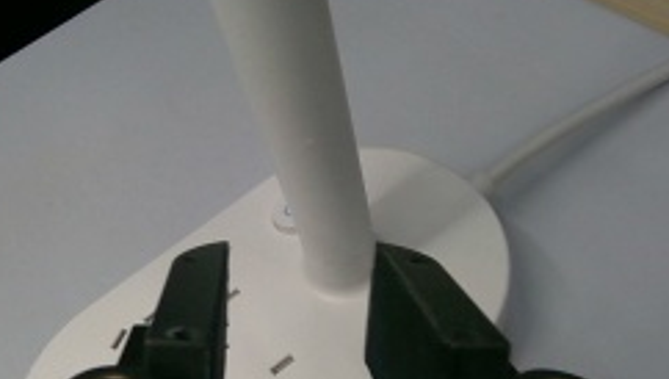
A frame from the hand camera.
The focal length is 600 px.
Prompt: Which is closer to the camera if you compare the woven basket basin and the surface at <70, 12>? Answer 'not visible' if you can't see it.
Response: not visible

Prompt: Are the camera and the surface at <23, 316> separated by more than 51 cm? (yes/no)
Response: no

